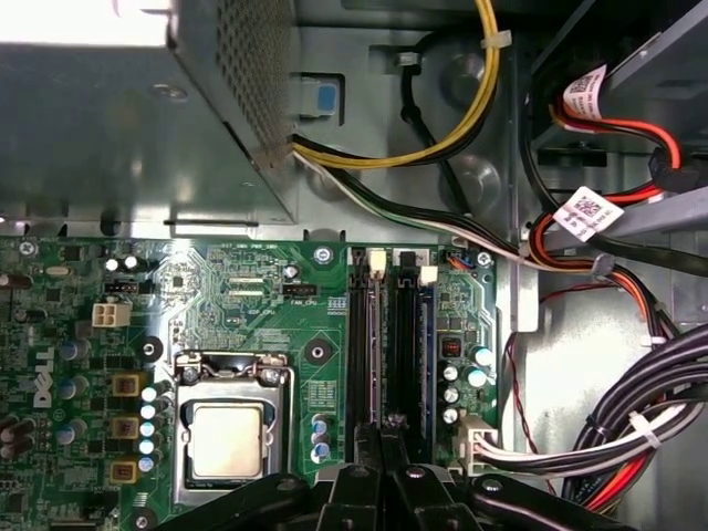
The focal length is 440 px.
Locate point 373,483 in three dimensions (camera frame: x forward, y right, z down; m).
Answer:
(0.093, 0.004, 0.045)

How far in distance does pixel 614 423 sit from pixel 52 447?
22.8 centimetres

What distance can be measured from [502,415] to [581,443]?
0.165ft

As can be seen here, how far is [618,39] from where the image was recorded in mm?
139

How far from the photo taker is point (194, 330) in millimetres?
195

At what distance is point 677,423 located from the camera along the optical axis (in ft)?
0.455

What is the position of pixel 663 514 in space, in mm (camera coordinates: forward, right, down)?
(213, 152, 120)

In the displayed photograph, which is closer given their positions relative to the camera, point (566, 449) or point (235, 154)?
point (235, 154)

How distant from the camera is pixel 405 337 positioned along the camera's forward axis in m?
0.181

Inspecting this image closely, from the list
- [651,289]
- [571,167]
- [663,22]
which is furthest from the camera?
[571,167]

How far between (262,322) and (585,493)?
0.457ft

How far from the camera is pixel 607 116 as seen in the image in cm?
16.3

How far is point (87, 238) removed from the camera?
0.196 metres

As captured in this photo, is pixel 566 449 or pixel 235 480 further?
pixel 566 449

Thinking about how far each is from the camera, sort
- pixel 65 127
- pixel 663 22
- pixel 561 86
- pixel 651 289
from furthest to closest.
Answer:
pixel 651 289, pixel 561 86, pixel 663 22, pixel 65 127

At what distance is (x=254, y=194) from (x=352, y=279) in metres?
0.063

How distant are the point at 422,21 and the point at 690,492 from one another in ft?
0.869

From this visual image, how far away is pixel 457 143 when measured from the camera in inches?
6.21

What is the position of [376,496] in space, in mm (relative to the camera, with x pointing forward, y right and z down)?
(87, 5, 45)

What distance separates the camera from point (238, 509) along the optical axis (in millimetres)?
87

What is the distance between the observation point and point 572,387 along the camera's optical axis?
8.37 inches

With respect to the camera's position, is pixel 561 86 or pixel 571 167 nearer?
pixel 561 86

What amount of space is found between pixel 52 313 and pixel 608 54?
9.47 inches
